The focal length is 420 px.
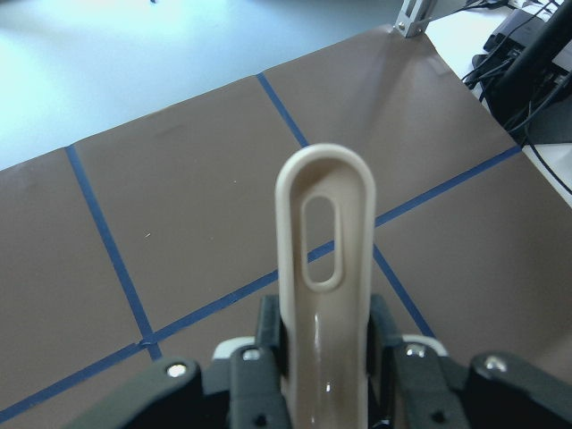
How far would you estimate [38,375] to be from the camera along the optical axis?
1.204 ft

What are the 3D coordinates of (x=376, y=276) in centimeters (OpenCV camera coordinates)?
(8.6, 6.5, 42.8)

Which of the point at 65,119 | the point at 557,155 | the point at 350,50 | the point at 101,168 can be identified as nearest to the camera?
the point at 101,168

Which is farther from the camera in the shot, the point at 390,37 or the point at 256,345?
the point at 390,37

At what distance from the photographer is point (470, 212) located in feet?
1.530

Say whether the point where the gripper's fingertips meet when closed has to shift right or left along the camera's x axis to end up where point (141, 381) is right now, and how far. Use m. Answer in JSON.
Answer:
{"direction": "left", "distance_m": 0.048}

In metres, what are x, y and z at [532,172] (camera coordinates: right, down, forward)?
(0.285, -0.049, 0.496)

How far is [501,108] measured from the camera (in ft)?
2.012

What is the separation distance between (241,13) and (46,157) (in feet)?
4.609

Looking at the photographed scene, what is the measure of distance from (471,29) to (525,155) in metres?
0.298

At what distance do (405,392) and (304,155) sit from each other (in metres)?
0.071

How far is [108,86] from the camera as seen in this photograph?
4.775 feet

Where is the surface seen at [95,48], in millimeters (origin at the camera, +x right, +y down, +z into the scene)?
(-719, -599, 1514)

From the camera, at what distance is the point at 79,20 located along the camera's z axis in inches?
61.58

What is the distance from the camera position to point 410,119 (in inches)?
20.19

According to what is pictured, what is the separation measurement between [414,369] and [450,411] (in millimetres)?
23

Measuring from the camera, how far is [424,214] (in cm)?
46.1

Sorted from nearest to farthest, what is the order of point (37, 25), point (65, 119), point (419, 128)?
point (419, 128) < point (65, 119) < point (37, 25)

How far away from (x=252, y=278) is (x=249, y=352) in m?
0.309

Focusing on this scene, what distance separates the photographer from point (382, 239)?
1.460ft

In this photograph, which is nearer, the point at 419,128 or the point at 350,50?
the point at 419,128

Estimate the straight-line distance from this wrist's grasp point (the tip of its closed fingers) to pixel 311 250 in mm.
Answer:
275

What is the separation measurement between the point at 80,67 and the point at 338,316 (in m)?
1.628

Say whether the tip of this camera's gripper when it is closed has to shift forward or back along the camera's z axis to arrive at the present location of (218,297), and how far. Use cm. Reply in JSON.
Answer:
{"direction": "forward", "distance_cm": 24.8}

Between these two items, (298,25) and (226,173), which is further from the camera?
(298,25)

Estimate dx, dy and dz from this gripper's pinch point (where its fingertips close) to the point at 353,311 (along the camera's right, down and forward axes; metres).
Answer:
(0.010, -0.004, -0.013)

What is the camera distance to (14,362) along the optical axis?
0.370 m
